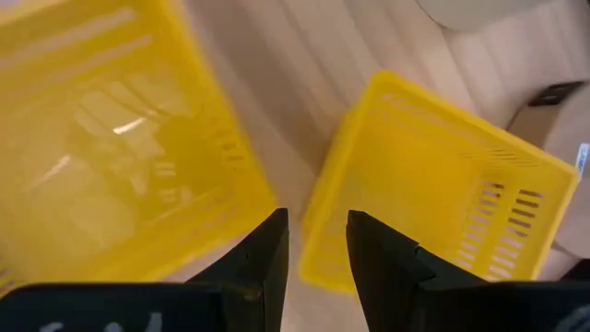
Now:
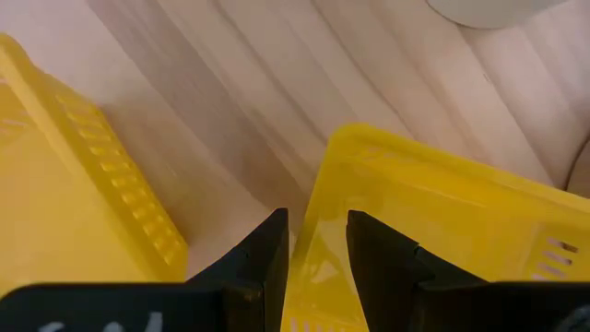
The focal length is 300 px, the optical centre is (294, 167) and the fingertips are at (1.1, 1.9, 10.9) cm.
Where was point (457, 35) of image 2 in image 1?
[439, 33]
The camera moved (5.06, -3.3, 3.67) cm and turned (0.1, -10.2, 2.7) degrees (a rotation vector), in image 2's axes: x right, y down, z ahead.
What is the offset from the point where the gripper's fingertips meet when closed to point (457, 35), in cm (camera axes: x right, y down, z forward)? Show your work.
Same point in image 1: (439, 33)
Lens distortion: small
Without the rotation = (439, 33) rotated by (-0.1, 10.2, -2.7) degrees = (504, 10)
Disparity in x = 504 - 457 = 47 px
Pixels from centre = 504 - 294 = 210 px
Depth = (focal length · move right - pixels from centre · move ahead) / disparity = (300 · 5.06 - 210 · 3.67) / 47 = (1518 - 770.7) / 47 = 747.3 / 47 = 15.9 cm
Right of the camera ≈ 8.8 cm
Down from the camera ≈ -7.1 cm
From the fingertips = (right, down, depth) - fingertips = (8.8, -7.1, 15.9) - (1.1, 1.9, 10.9) = (7.7, -9.0, 5.0) cm
Between the fingers? no
